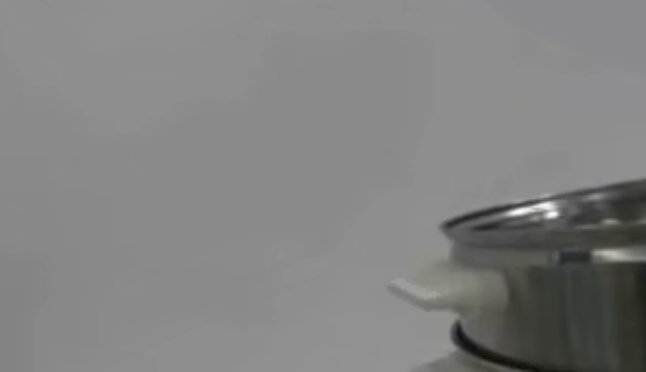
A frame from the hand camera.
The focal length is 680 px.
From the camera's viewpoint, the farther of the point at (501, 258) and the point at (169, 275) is the point at (169, 275).
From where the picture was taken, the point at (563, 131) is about 76.5 cm away.
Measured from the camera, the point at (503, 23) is 75.2 cm away.
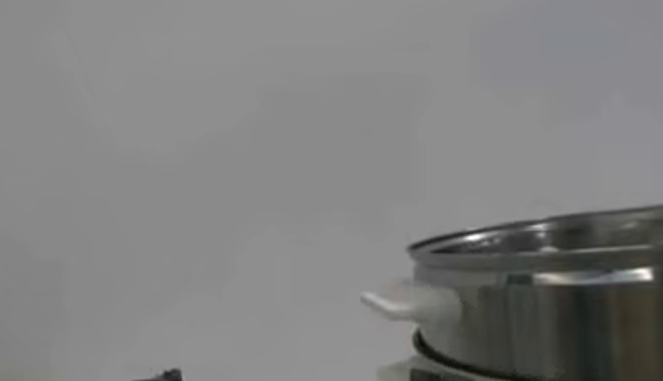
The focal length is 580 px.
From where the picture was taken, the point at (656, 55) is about 79.4 cm away.
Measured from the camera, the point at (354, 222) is 73.6 cm away.
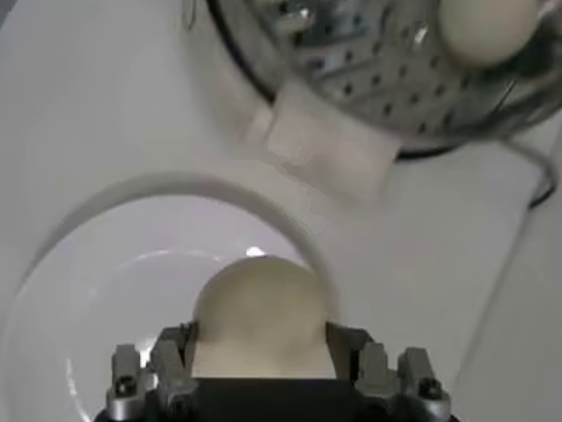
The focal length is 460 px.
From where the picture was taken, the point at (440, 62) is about 38.2 cm away.
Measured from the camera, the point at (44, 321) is 39.5 cm away.
